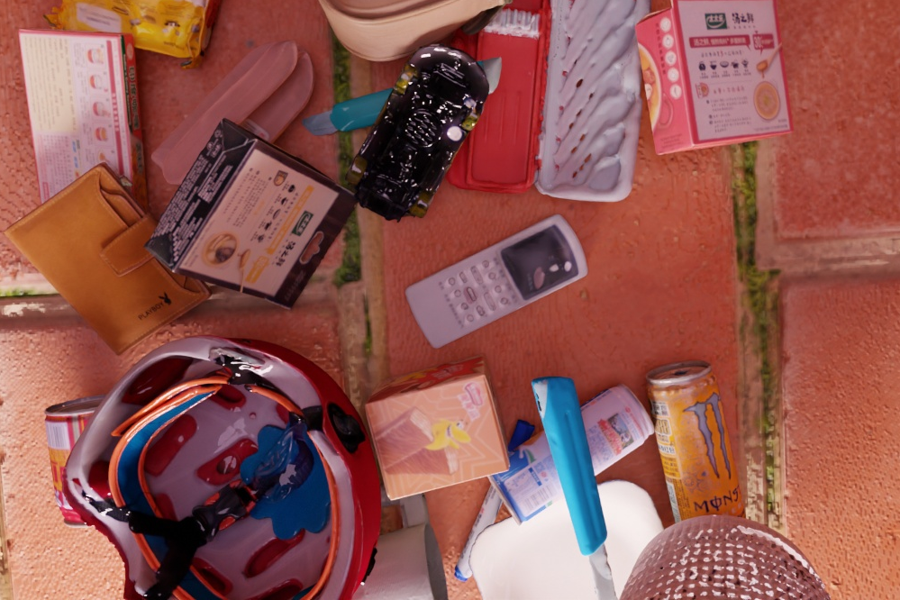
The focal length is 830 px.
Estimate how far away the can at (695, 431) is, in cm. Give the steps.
Opposite edges: (675, 363), (710, 515)
True size across the line of sight: about 12.8 cm
Apparent size = sqrt((710 - 675)^2 + (515 - 363)^2) = 156 px
Distance from the camera = focal length * true size / apparent size = 830 * 12.8 / 156 = 68.1 cm
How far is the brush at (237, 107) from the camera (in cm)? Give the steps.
Opposite edges: (303, 52), (172, 185)
True size across the line of sight: about 14.6 cm
Apparent size = sqrt((303 - 172)^2 + (185 - 52)^2) = 187 px
Distance from the camera = focal length * true size / apparent size = 830 * 14.6 / 187 = 64.8 cm
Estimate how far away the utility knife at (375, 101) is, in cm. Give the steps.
Opposite edges: (304, 126), (500, 73)
True size across the line of sight: about 16.1 cm
Apparent size = sqrt((500 - 304)^2 + (126 - 73)^2) = 203 px
Distance from the camera = focal length * true size / apparent size = 830 * 16.1 / 203 = 65.8 cm
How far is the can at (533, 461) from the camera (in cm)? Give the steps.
Opposite edges: (501, 499), (642, 405)
True size across the line of sight: about 13.7 cm
Apparent size = sqrt((642 - 501)^2 + (499 - 405)^2) = 169 px
Distance from the camera = focal length * true size / apparent size = 830 * 13.7 / 169 = 67.3 cm
